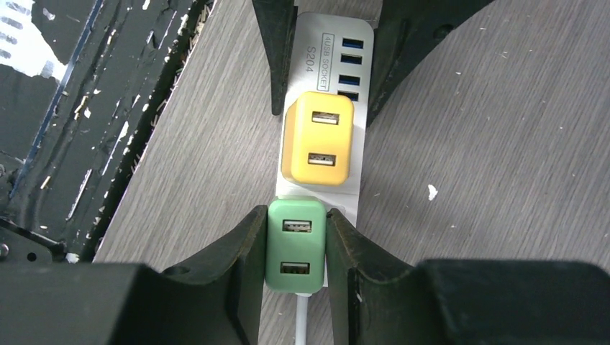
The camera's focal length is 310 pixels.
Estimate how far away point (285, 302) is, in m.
0.212
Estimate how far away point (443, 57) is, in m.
0.210
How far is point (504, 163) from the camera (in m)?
0.208
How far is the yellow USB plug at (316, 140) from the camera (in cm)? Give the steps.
Real size ≈ 3.9 cm
Edge pixels: (313, 184), (321, 92)
Size in the image = √((321 − 313)² + (184 − 92)²) = 92 px
Distance = focal length × real size ÷ size in the image = 310 × 3.9 ÷ 92 = 13.1 cm
